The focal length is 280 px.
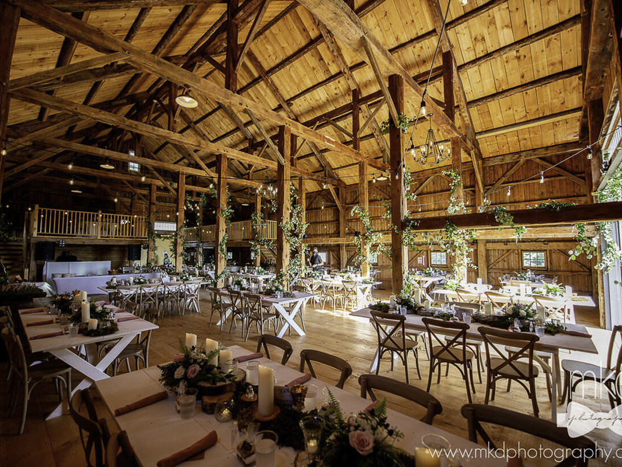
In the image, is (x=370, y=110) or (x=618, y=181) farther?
(x=370, y=110)

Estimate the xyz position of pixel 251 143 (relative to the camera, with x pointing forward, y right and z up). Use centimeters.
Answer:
(1096, -234, 349)

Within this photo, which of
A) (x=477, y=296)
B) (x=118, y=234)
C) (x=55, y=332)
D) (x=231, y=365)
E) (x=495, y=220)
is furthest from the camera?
(x=118, y=234)

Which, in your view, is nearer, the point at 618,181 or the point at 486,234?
the point at 618,181

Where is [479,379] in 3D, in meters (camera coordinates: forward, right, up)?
(3.74, 2.17, -1.89)

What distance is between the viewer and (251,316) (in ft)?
17.5

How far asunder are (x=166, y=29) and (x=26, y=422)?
722 cm

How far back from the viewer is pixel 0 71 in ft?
10.1

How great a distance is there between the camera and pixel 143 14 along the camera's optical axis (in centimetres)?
503

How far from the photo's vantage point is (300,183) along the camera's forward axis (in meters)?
10.7

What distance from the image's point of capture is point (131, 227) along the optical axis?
11.4m

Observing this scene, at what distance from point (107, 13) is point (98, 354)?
17.6ft

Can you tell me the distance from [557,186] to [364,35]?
9652 millimetres

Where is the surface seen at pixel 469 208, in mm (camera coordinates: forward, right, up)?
(11449, 6246, 1001)

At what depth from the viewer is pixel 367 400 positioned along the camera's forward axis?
171cm

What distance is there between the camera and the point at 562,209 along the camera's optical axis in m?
3.99

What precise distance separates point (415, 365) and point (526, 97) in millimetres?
7890

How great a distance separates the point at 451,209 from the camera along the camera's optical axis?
5848mm

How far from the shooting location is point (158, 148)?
14.2 m

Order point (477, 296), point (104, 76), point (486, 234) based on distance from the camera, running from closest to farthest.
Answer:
point (104, 76), point (477, 296), point (486, 234)

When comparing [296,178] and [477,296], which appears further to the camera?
[296,178]

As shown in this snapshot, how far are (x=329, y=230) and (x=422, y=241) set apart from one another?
15.4ft

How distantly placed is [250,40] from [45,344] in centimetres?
572
